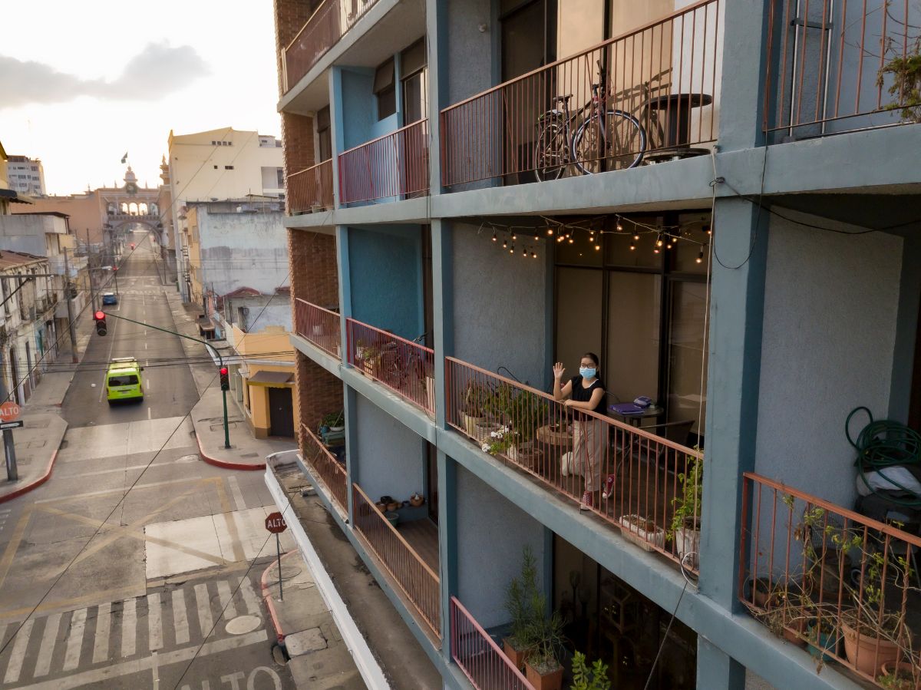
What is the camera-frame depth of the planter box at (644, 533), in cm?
534.8
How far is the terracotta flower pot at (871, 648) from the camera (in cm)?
381.8
